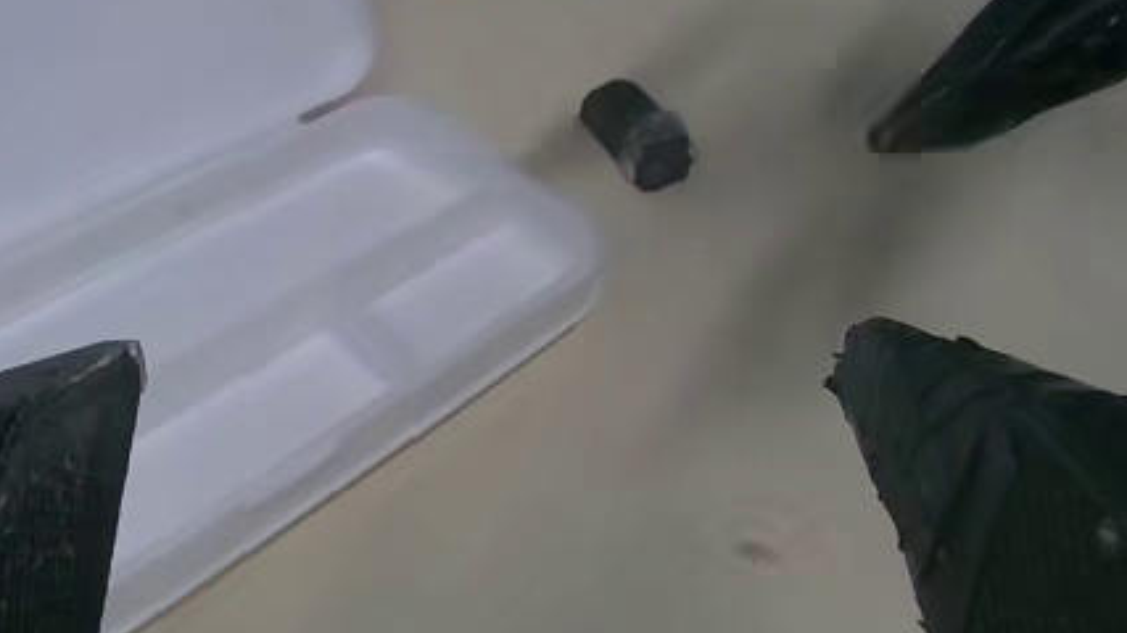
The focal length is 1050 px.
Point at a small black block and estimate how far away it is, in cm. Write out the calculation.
Location: (640, 138)
Endpoints: (604, 84), (677, 181)
Size in the image = sqrt((677 - 604)^2 + (181 - 84)^2) = 121 px
Real size ≈ 3.6 cm
Distance = focal length * real size / size in the image = 1050 * 3.6 / 121 = 31.2 cm
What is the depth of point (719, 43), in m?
0.352
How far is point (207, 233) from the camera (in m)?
0.265
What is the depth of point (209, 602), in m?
0.185
